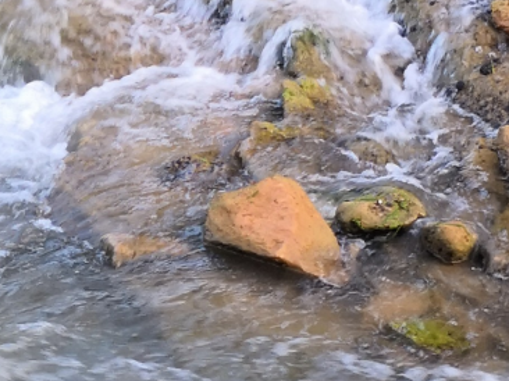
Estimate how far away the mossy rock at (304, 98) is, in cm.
596.1
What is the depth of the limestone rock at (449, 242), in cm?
480.5
